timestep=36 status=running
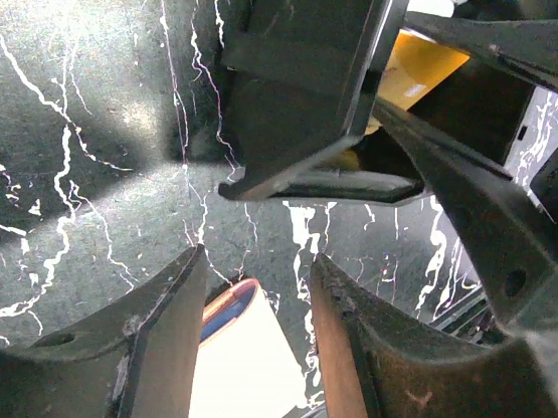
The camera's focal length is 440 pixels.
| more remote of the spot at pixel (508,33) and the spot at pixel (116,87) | spot at pixel (116,87) |
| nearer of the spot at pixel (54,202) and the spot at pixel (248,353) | spot at pixel (54,202) |
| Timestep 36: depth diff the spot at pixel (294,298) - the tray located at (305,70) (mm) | 130 |
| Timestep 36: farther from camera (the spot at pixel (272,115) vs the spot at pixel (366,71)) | spot at pixel (272,115) |
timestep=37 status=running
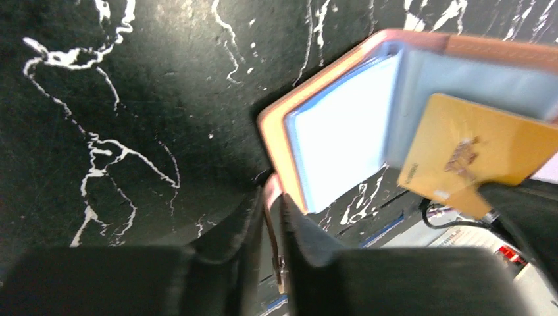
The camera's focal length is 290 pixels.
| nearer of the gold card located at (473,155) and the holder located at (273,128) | holder |
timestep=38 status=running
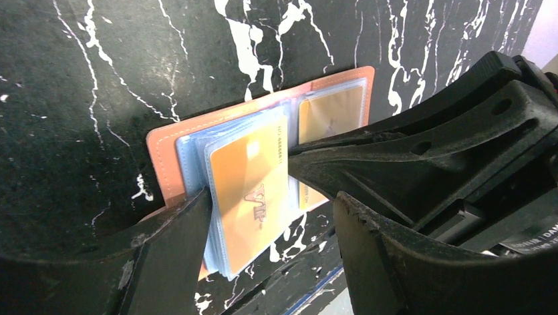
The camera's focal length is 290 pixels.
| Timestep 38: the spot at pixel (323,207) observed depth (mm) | 251 |
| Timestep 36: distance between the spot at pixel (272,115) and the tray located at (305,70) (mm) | 23 |
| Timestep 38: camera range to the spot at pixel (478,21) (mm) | 312 |
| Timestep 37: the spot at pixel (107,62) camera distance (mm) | 77 |
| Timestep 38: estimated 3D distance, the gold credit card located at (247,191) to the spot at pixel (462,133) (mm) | 105 |
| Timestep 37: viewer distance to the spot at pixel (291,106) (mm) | 122 |
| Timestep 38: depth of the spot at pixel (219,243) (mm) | 160 |
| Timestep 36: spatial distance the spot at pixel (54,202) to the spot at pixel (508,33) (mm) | 166 |
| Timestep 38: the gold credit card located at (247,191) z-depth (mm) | 159 |
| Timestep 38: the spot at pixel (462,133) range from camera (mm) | 119 |
